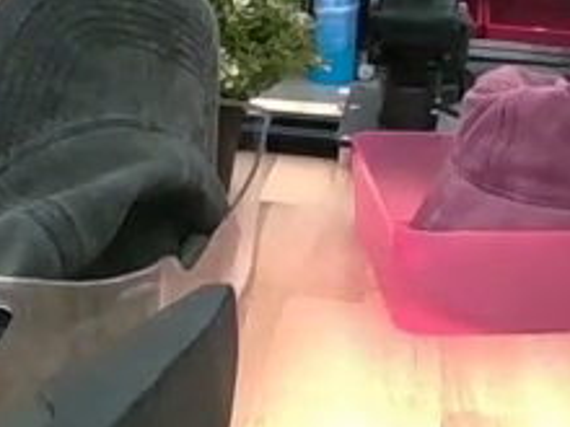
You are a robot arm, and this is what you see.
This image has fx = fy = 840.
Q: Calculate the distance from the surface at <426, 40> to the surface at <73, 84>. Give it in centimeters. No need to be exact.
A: 39
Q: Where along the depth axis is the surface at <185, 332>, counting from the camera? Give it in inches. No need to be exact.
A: 4
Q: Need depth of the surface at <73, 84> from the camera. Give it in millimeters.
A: 390
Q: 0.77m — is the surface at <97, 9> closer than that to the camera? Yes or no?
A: Yes.
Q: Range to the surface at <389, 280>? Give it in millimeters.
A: 514
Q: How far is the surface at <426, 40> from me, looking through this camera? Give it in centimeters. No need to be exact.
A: 71
